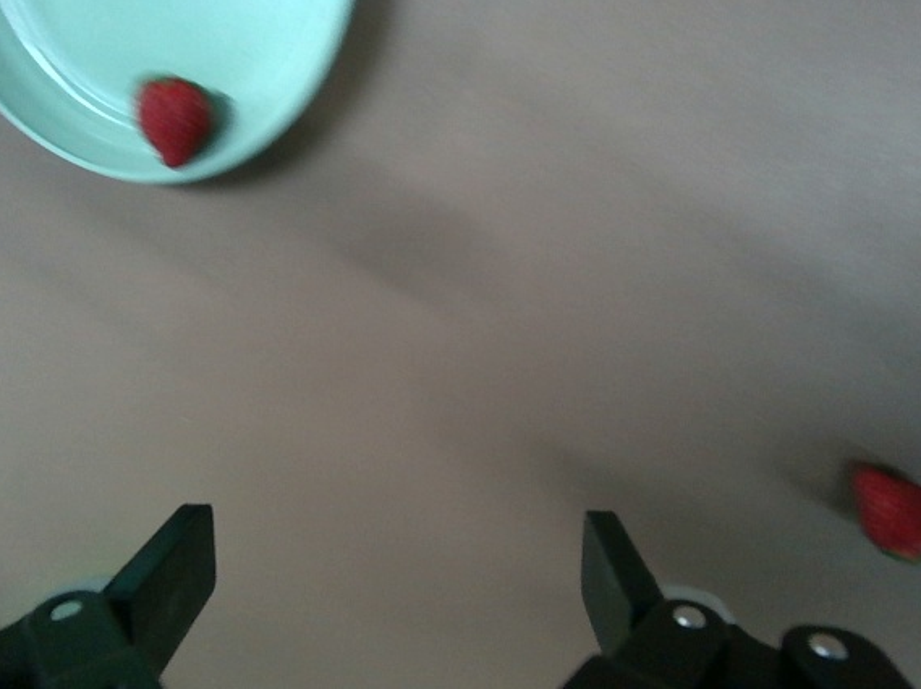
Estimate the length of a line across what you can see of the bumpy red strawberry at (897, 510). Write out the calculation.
True size ~ 3.0 cm
Endpoints: (879, 548), (911, 483)
Apparent size = sqrt((911 - 879)**2 + (548 - 483)**2) = 72 px
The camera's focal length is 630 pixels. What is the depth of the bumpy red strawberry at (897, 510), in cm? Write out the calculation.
Depth = focal length * true size / apparent size = 630 * 3.0 / 72 = 26.2 cm
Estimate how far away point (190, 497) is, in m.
0.36
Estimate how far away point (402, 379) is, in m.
0.30
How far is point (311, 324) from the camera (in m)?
0.30
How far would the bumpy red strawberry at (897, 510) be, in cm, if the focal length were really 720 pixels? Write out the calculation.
Depth = focal length * true size / apparent size = 720 * 3.0 / 72 = 30.0 cm
